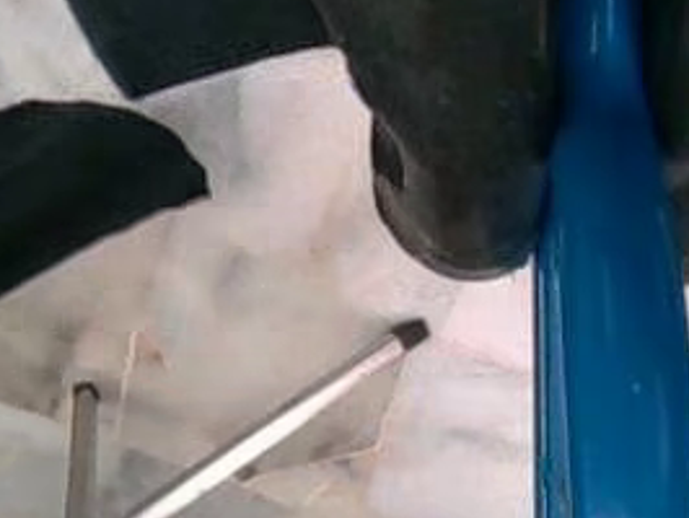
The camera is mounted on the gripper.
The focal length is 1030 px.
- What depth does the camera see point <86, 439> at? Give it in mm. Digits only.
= 1133
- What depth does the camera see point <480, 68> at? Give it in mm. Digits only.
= 66
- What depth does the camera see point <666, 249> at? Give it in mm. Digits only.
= 68
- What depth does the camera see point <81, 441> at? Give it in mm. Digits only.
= 1121
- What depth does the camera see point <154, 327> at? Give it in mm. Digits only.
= 1181
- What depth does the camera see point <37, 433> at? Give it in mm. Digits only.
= 1337
